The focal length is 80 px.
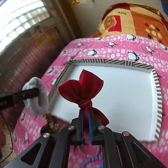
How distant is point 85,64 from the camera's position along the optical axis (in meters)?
0.321

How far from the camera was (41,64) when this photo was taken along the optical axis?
50.7 cm

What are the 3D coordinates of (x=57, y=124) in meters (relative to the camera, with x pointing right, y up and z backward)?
(-0.077, -0.115, -0.197)

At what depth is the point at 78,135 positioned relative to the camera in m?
0.064

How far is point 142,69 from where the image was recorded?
22.1 cm

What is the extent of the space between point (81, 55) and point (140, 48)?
0.295 metres

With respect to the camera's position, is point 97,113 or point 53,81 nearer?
point 97,113

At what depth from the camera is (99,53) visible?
348mm

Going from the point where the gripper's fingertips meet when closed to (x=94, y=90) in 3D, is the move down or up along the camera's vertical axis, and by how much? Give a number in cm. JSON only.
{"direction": "up", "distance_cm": 3.9}

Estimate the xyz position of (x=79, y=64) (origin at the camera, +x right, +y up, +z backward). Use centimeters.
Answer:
(-1.8, 8.2, -33.0)

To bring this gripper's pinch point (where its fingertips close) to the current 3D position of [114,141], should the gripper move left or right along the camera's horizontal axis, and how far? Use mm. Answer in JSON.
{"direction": "right", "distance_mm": 25}

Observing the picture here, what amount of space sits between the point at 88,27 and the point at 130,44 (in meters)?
0.532

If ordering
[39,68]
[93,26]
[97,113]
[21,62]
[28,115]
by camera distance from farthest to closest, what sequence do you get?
[93,26] > [39,68] > [21,62] > [28,115] > [97,113]

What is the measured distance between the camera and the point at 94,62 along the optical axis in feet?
0.968

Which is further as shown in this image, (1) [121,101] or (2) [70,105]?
(2) [70,105]

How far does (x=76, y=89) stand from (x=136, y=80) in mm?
204

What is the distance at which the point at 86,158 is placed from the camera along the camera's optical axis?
0.432 ft

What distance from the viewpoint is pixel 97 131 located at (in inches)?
2.73

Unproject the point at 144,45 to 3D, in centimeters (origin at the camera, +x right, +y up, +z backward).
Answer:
(28.8, 19.5, -26.9)

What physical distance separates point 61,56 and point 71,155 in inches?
17.91

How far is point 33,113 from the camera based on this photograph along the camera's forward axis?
5.08 inches

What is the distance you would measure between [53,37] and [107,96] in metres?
0.591

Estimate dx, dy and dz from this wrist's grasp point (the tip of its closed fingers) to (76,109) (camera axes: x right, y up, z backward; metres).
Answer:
(-0.023, -0.025, -0.099)

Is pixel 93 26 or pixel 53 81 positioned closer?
pixel 53 81

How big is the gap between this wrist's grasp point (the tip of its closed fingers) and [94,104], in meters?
0.097

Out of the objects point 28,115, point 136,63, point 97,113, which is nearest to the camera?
point 97,113

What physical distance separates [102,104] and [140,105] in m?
0.110
